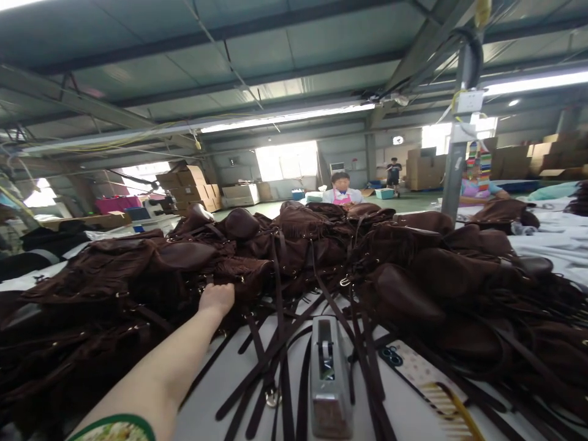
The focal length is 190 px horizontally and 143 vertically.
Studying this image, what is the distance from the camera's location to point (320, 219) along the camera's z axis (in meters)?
0.83

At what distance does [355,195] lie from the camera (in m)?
2.07

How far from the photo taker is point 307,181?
6817 mm

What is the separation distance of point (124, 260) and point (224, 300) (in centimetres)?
32.3

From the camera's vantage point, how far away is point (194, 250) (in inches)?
26.37

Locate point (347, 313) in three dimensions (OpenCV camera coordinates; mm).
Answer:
(168, 382, 590)

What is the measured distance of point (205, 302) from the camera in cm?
47.8

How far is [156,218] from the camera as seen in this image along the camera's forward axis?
2.60m

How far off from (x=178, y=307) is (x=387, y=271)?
0.61 m

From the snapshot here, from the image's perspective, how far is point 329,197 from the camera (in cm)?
196.7

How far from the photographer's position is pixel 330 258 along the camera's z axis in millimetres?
754

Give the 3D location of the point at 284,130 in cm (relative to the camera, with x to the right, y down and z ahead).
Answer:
(-26.5, -343.3, 553.6)

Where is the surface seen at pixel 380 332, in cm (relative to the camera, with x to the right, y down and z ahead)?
(24.0, 40.7, 51.8)

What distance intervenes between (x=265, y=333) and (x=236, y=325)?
0.10 m

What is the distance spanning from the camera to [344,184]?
6.027 ft

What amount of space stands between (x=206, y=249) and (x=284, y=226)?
1.123 ft
